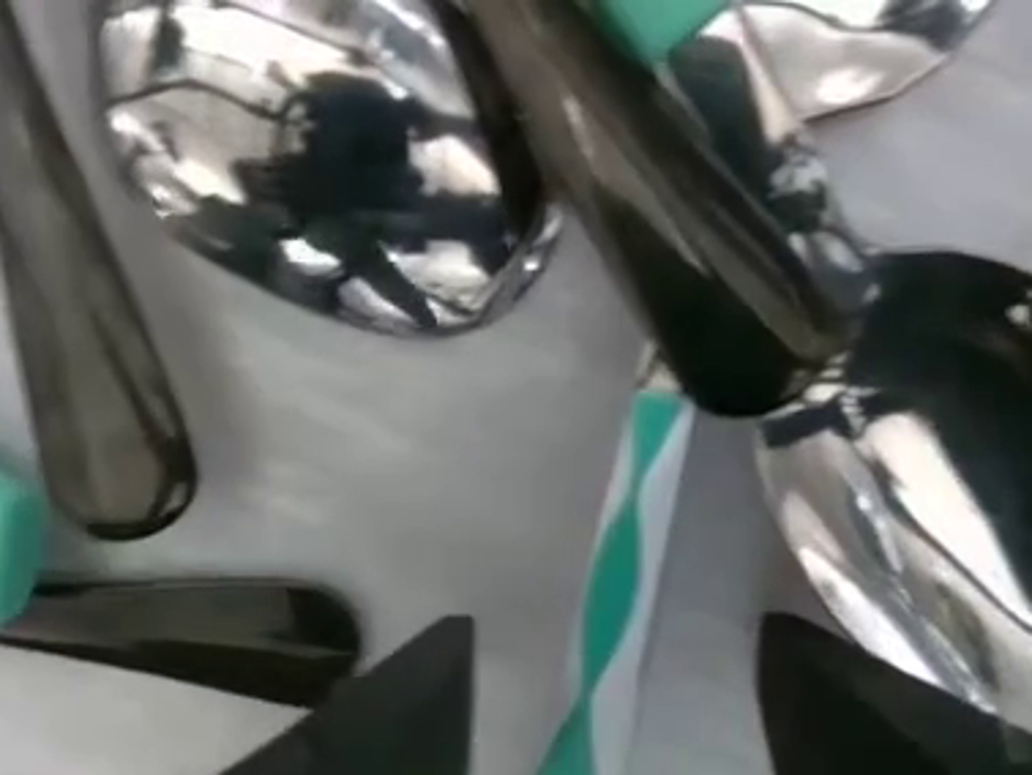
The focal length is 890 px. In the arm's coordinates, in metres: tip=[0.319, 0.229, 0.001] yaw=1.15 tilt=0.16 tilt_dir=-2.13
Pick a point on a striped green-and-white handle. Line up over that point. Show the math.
Striped green-and-white handle: pixel (612, 642)
Spot straight below the gripper: (612, 644)
Error right in the picture ≈ -0.001 m
Error up in the picture ≈ 0.002 m
Picture right, in the arm's axes = (cos(yaw), sin(yaw)) = (cos(1.15), sin(1.15)) = (0.408, 0.913)
Picture up, in the arm's axes = (-sin(yaw), cos(yaw)) = (-0.913, 0.408)
Move = error right * picture right + error up * picture up = -0.001 * (0.408, 0.913) + 0.002 * (-0.913, 0.408) = (-0.002, 0.000) m
Goal = tip + move = (0.319, 0.229) + (-0.002, 0.000) = (0.317, 0.229) m
Distance to move = sqrt((-0.002)^2 + 0.000^2) = 0.002 m
Already lined up (within 0.02 m)? 0.002 < 0.02, so yes
